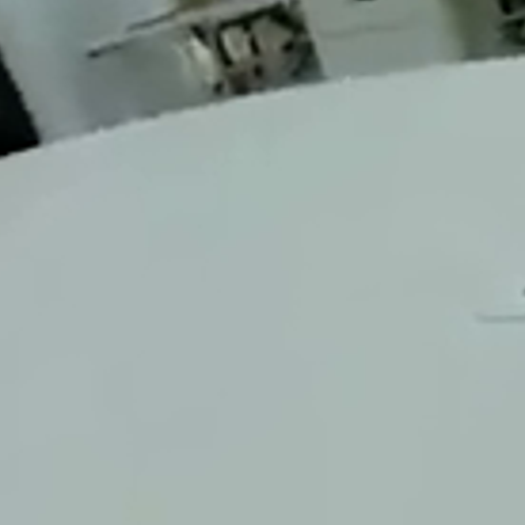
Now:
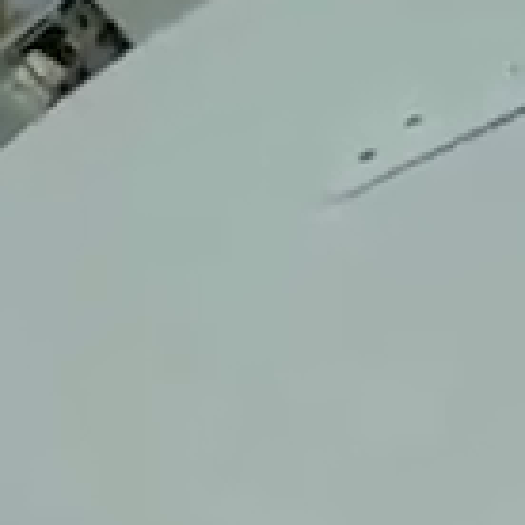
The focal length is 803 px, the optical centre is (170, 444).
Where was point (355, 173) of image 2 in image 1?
[515, 301]
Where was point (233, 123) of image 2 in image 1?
[412, 198]
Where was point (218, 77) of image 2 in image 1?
[411, 147]
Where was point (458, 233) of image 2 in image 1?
out of view
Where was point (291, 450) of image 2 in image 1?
[369, 523]
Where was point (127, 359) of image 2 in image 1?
[238, 369]
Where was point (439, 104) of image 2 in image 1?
out of view
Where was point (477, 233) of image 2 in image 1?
out of view
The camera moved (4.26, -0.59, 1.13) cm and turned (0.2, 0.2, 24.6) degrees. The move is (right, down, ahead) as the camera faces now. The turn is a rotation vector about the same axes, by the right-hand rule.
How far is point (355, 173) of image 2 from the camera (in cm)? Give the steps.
Same point in image 1: (515, 301)
Lens distortion: too large to triangulate
Depth by eye ≈ 42.5 cm
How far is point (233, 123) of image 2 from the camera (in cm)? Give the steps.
Same point in image 1: (412, 198)
Lens distortion: too large to triangulate
Depth by eye ≈ 58.7 cm
